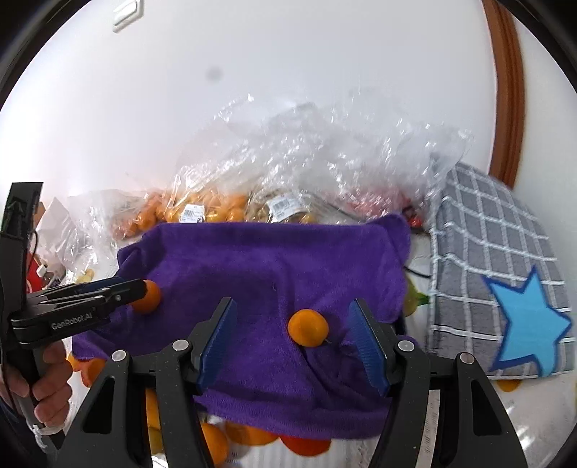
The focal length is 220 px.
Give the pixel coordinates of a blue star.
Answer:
[505,288]

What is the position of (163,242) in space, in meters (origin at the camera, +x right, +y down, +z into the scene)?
(-0.197, -0.004, 0.298)

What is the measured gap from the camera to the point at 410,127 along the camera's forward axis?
0.202 m

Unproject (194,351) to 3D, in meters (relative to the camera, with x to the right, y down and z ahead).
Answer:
(-0.036, 0.039, 0.069)

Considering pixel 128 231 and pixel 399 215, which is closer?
pixel 399 215

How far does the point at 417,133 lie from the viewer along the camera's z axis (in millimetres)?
203

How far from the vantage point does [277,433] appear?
0.395 feet

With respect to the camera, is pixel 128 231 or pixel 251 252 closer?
pixel 251 252

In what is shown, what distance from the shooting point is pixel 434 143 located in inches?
8.25

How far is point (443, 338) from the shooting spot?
0.142 metres

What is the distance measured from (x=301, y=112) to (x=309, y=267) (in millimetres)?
265

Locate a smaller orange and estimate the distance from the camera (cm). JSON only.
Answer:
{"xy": [308, 328], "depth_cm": 16.7}

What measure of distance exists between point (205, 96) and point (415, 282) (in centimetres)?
45.5

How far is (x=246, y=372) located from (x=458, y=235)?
26.2cm

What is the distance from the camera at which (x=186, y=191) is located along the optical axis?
14.34 inches

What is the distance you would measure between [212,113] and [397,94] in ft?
1.144

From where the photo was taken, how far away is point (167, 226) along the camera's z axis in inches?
11.88

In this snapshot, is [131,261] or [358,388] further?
[131,261]

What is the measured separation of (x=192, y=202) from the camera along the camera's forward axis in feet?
1.174
